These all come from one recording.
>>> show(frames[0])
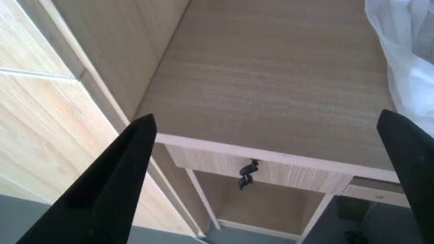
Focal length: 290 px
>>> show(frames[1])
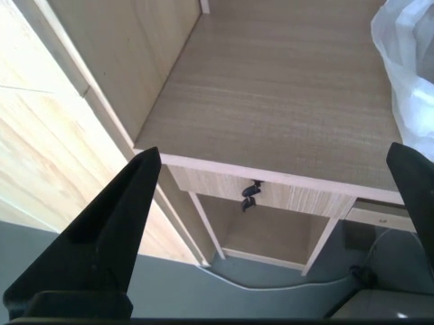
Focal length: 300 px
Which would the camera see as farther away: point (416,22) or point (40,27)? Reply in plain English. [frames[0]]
Point (416,22), I'd say.
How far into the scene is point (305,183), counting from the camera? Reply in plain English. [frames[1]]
Point (305,183) sits about 14.6 inches away.
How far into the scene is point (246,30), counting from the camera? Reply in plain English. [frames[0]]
It's roughly 19.0 inches from the lens.
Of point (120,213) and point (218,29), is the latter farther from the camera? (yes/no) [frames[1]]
yes
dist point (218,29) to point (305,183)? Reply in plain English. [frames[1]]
About 12.8 inches, straight-line.
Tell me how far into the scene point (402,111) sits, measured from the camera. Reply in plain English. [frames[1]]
13.2 inches, roughly.
